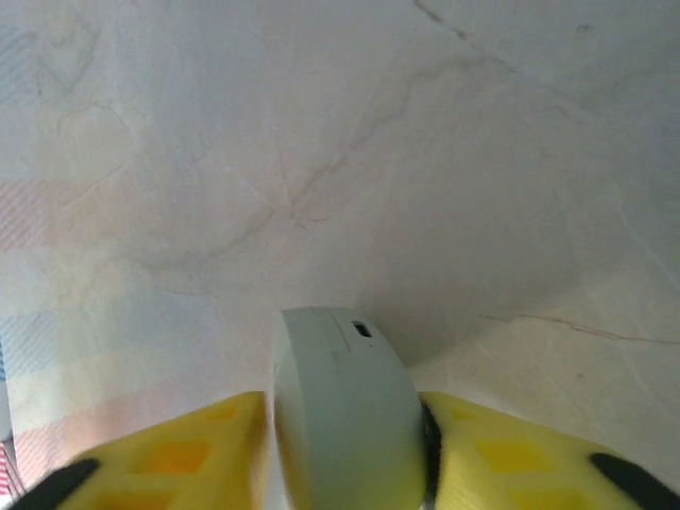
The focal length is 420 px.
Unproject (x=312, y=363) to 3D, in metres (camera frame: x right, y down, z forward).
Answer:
(-0.004, 0.021, 0.082)

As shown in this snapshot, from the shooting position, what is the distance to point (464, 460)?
0.204 ft

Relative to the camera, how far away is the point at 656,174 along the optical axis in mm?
74

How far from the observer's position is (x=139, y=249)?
21.3cm

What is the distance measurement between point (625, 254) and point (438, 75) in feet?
0.18

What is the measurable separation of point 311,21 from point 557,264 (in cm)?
9.4

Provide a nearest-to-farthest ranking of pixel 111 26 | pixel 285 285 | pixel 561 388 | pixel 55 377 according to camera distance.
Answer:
pixel 561 388, pixel 285 285, pixel 111 26, pixel 55 377

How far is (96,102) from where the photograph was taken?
0.22 m

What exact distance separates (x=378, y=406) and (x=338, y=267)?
55mm

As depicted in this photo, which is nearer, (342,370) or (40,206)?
(342,370)

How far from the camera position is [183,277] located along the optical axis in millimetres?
189

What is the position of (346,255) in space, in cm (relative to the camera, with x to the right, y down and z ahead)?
(0.4, 0.0, 12.4)

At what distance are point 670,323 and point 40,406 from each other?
0.49 m

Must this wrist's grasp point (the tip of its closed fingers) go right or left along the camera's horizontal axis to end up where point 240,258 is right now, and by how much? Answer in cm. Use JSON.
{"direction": "left", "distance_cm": 3.7}

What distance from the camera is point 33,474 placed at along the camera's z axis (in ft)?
1.51

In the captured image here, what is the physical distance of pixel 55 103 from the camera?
0.26 meters

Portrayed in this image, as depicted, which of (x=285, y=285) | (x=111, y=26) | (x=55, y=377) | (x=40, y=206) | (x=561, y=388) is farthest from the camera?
(x=55, y=377)

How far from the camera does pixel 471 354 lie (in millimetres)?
102

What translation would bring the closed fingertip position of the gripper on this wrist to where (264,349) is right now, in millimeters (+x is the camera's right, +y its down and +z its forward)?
(-28, 0, 64)

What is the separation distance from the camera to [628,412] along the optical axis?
8.2 cm

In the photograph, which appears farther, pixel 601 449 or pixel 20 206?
pixel 20 206

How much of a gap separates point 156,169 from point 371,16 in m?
0.13

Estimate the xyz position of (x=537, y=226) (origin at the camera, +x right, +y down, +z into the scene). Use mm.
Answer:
(43, -6, 89)

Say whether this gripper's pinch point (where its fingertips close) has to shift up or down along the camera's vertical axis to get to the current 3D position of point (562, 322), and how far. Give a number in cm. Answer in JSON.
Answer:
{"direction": "up", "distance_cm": 2.1}

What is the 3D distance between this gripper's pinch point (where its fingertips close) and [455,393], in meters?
0.03

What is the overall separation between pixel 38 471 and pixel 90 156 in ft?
1.29
